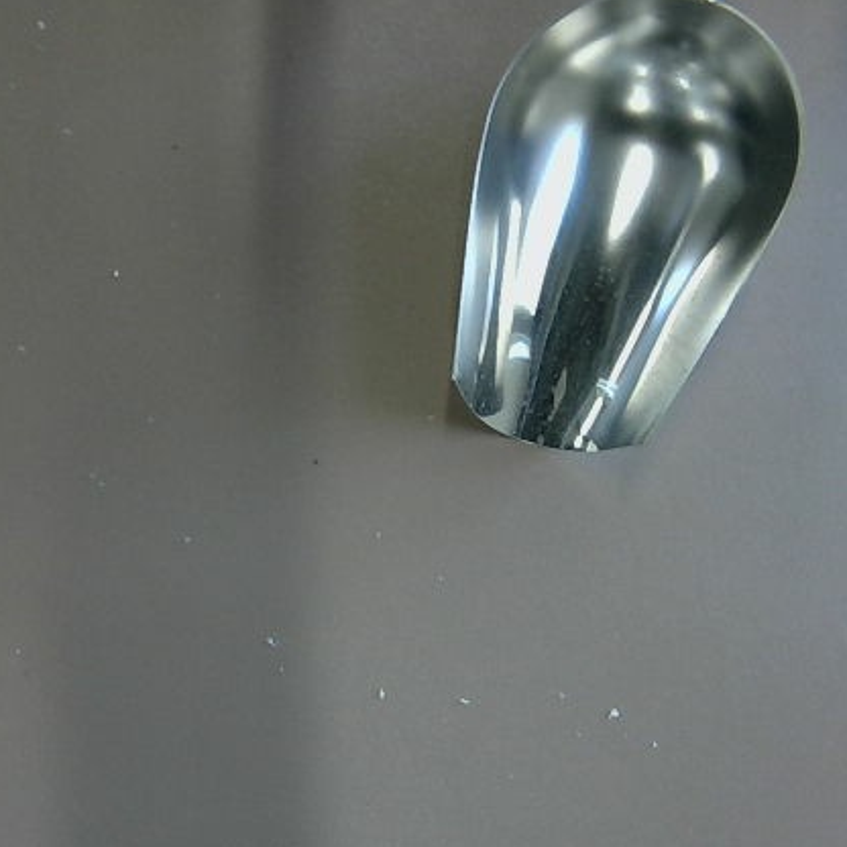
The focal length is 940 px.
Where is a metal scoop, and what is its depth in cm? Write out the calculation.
Pixel: (632, 218)
Endpoints: (482, 144), (783, 208)
Apparent size = sqrt((783 - 482)^2 + (208 - 144)^2) = 308 px
True size: about 9.5 cm
Distance from the camera = focal length * true size / apparent size = 940 * 9.5 / 308 = 29.0 cm
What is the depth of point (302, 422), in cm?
33.0
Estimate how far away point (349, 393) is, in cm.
33.0
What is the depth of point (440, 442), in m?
0.329
